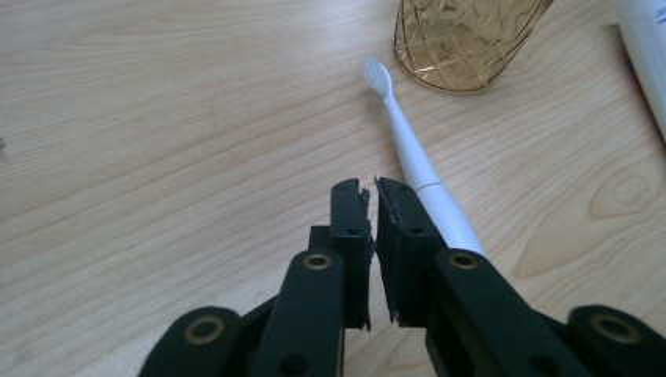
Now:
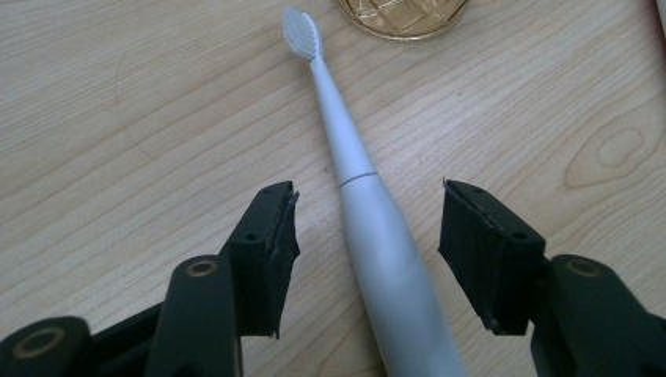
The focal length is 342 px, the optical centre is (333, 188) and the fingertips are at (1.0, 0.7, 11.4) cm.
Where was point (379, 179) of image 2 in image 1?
[445, 189]
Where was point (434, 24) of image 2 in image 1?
[477, 84]
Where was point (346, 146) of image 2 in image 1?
[417, 161]
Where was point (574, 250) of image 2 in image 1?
[604, 268]
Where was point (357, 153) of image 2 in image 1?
[427, 166]
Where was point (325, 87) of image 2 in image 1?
[398, 117]
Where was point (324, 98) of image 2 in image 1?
[396, 125]
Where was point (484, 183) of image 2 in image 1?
[525, 207]
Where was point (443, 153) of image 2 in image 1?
[489, 180]
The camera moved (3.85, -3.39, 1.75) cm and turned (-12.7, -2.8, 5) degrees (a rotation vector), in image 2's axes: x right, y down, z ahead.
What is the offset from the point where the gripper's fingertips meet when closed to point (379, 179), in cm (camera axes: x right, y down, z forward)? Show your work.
Match in image 1: (445, 189)
Lens distortion: small
Without the rotation = (445, 189) rotated by (12.7, 2.8, -5) degrees = (464, 100)
Disparity in x = 464 − 379 = 85 px
Pixels from centre = 464 − 333 = 131 px
Depth = (focal length × move right − pixels from centre × move ahead) / disparity = (342 × 3.85 − 131 × 1.75) / 85 = (1316.7 − 229.25) / 85 = 1087.45 / 85 = 12.8 cm
Right of the camera = (x − centre x) × depth / focal length = (379 − 333) × 12.8 / 342 = 1.7 cm
Down from the camera = (y − centre y) × depth / focal length = (179 − 188) × 12.8 / 342 = -0.3 cm
From the fingertips = (right, down, depth) − fingertips = (1.7, -0.3, 12.8) − (1.0, 0.7, 11.4) = (0.7, -1.0, 1.4) cm
Would the fingertips close on that exact spot? no
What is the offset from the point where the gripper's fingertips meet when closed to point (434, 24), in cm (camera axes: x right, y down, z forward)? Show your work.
Match in image 1: (477, 84)
Lens distortion: small
Without the rotation = (477, 84) rotated by (12.7, 2.8, -5) degrees = (499, -25)
Disparity in x = 499 − 434 = 65 px
Pixels from centre = 499 − 333 = 166 px
Depth = (focal length × move right − pixels from centre × move ahead) / disparity = (342 × 3.85 − 166 × 1.75) / 65 = (1316.7 − 290.5) / 65 = 1026.2 / 65 = 15.8 cm
Right of the camera = (x − centre x) × depth / focal length = (434 − 333) × 15.8 / 342 = 4.7 cm
Down from the camera = (y − centre y) × depth / focal length = (24 − 188) × 15.8 / 342 = -7.6 cm
From the fingertips = (right, down, depth) − fingertips = (4.7, -7.6, 15.8) − (1.0, 0.7, 11.4) = (3.7, -8.3, 4.4) cm
Would the fingertips close on that exact spot? no
